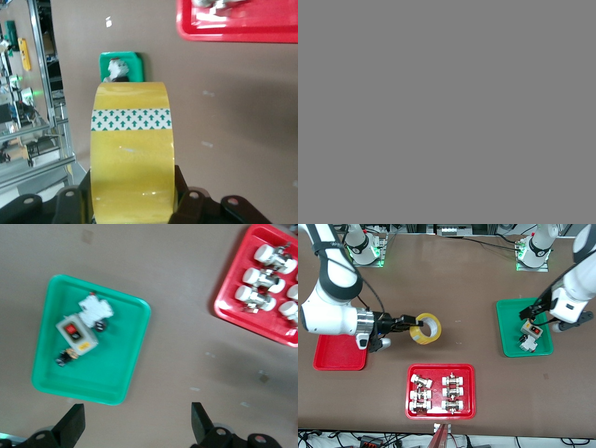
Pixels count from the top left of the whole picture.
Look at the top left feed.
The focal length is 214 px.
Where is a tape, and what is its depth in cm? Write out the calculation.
Location: (130, 147)
Edges: (90, 155), (173, 150)
Span in the image = sqrt((173 - 90)^2 + (155 - 150)^2) = 83 px
Actual span ≈ 5.0 cm
Depth = focal length * actual span / span in the image = 214 * 5.0 / 83 = 12.9 cm
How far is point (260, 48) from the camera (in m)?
0.376
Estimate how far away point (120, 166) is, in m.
0.128
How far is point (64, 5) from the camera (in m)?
1.093
